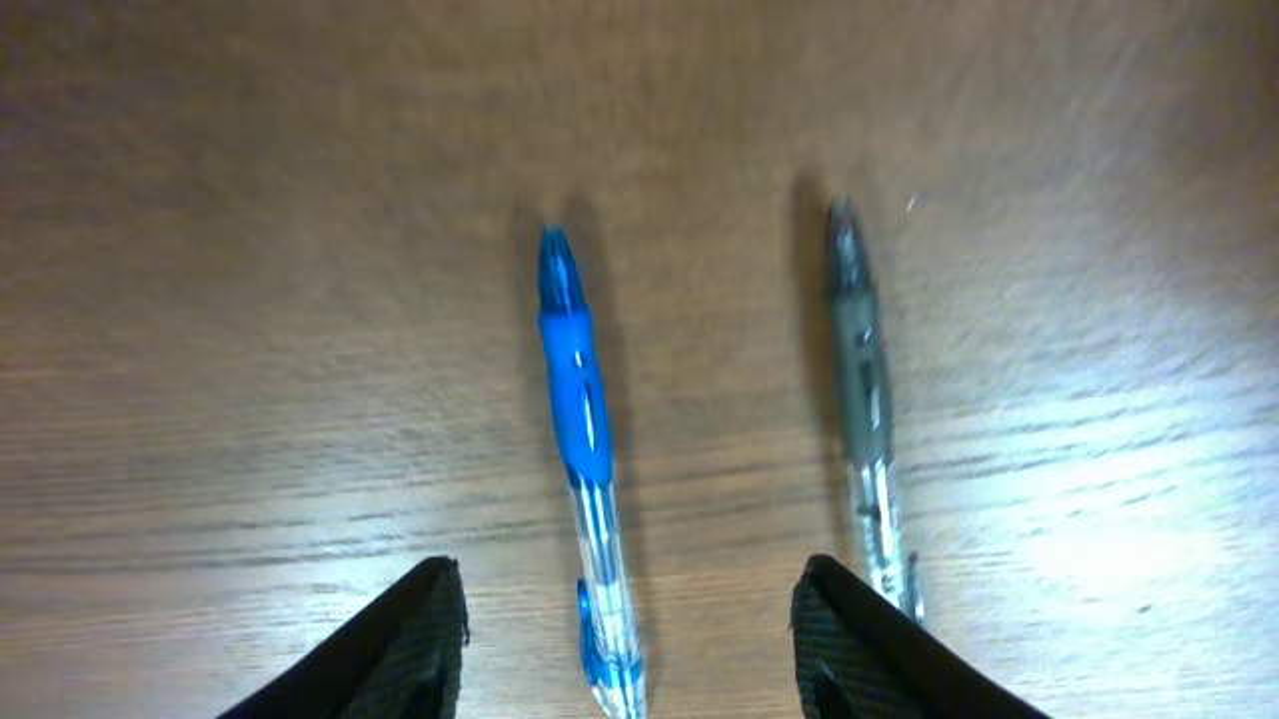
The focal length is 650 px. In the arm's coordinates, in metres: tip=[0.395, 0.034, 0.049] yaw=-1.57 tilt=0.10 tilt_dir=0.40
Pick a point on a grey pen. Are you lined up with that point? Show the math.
Grey pen: at (866, 408)
Where the gripper would land: (648, 415)
Offset right in the image ≈ 0.047 m
Offset up in the image ≈ 0.007 m
Image right, in the arm's axes = (cos(yaw), sin(yaw)) = (cos(-1.57), sin(-1.57)) = (0.001, -1.000)
Image up, in the arm's axes = (-sin(yaw), cos(yaw)) = (1.000, 0.001)
Move = offset right × image right + offset up × image up = 0.047 × (0.001, -1.000) + 0.007 × (1.000, 0.001) = (0.007, -0.047) m
Target = tip + move = (0.395, 0.034) + (0.007, -0.047) = (0.402, -0.013) m
Length of the move = √(0.007² + (-0.047)²) = 0.048 m
Lined up (within 0.02 m)? 0.048 ≥ 0.02, so no
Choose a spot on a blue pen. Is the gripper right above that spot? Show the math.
Blue pen: at (582, 460)
Where the gripper would land: (648, 415)
Offset right in the image ≈ -0.014 m
Offset up in the image ≈ -0.006 m
Image right, in the arm's axes = (cos(yaw), sin(yaw)) = (cos(-1.57), sin(-1.57)) = (0.001, -1.000)
Image up, in the arm's axes = (-sin(yaw), cos(yaw)) = (1.000, 0.001)
Move = offset right × image right + offset up × image up = -0.014 × (0.001, -1.000) + (-0.006) × (1.000, 0.001) = (-0.006, 0.014) m
Target = tip + move = (0.395, 0.034) + (-0.006, 0.014) = (0.389, 0.048) m
Length of the move = √((-0.006)² + 0.014²) = 0.015 m
Lined up (within 0.02 m)? 0.015 < 0.02, so yes
